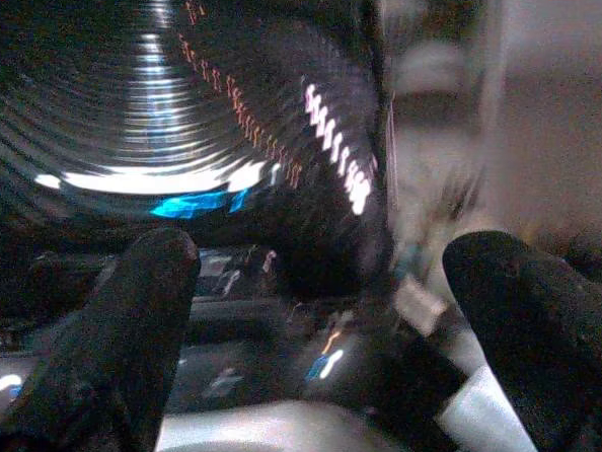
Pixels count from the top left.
- which is nearer, the point at <531, 313> or the point at <36, 117>
- the point at <531, 313>
- Is the point at <94, 64> in excess of 30 cm from the lens? (yes/no)
- yes
- The point at <94, 351>: less than 4.4 cm from camera? (yes/no)
- no
- Compute the depth of the point at <587, 420> in camera coordinates. (Unit: centimeters)
- around 6.2 cm
- the depth at the point at <539, 366> in centimeters?
- around 7.2 cm
- From where this photo was taken, how far away is the point at <141, 268> in centimeters?
- around 8.0 cm
- Between the point at <531, 313> and the point at <539, 366>, how far is it in centimeters?
- around 1.0 cm
